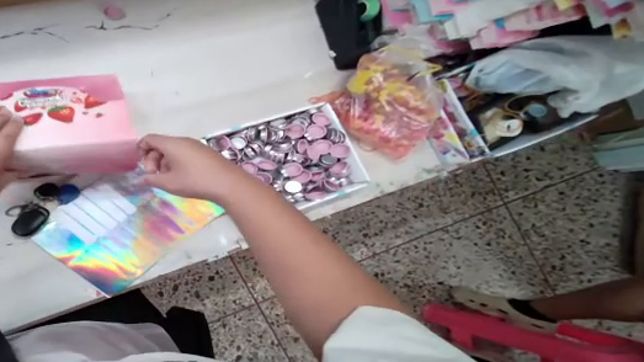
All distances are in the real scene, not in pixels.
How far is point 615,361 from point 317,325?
57.95 inches

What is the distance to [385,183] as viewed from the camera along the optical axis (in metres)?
0.772

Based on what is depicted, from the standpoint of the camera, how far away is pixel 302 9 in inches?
28.38

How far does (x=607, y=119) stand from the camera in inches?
88.05

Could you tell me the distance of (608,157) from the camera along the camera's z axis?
96.28 inches

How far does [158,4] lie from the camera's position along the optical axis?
22.44 inches

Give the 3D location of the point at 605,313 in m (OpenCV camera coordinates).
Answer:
(0.774, 0.545, 1.637)

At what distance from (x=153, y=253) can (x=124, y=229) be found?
6.3 centimetres

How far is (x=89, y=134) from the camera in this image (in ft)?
1.162

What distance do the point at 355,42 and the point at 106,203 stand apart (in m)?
0.503

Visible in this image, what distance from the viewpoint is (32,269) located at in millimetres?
408

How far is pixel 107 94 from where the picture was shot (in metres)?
0.398

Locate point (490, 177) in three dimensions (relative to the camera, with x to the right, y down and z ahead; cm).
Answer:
(61.7, -0.6, 207.8)

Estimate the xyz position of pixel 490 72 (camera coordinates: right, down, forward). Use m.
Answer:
(0.227, -0.216, 0.787)

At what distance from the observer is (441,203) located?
1.889 meters
